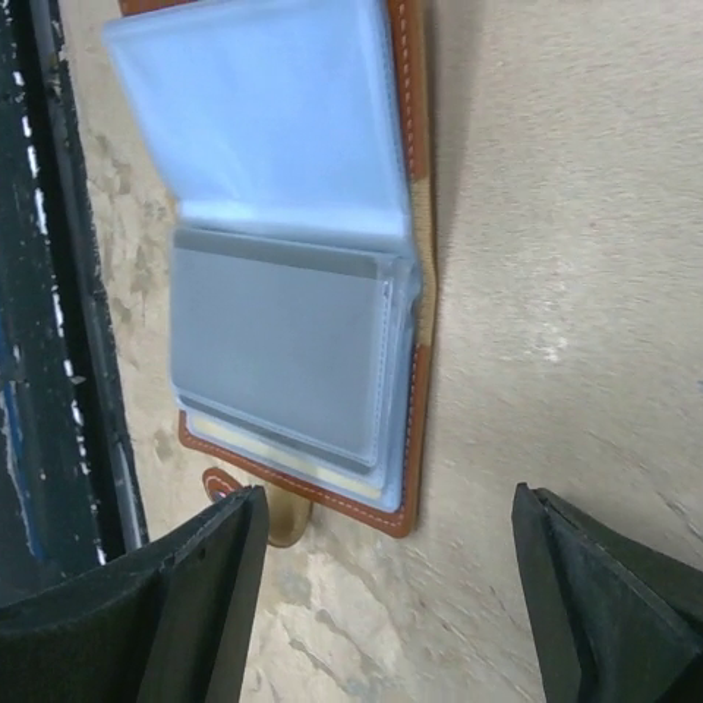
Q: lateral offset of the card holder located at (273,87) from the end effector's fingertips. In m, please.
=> 0.029 to the left
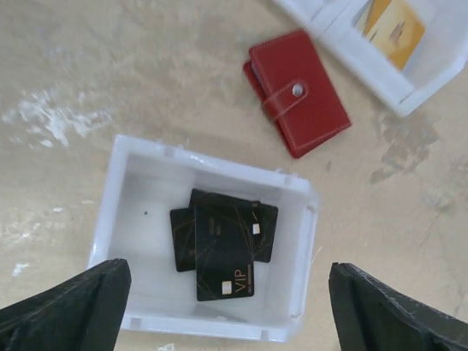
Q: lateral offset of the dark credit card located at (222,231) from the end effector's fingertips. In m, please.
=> 0.014 to the left
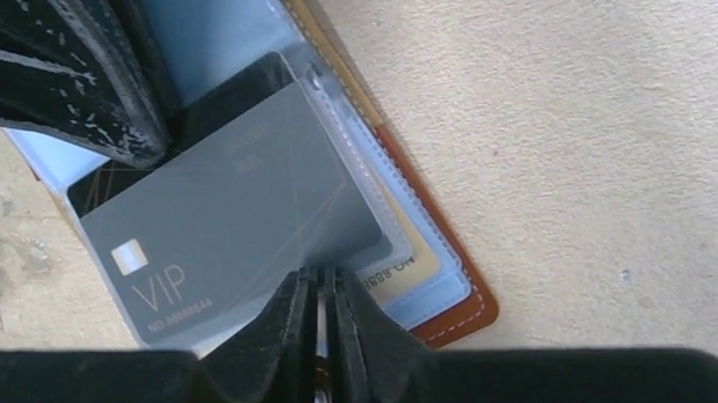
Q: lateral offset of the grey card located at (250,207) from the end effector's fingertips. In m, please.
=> 0.019 to the left
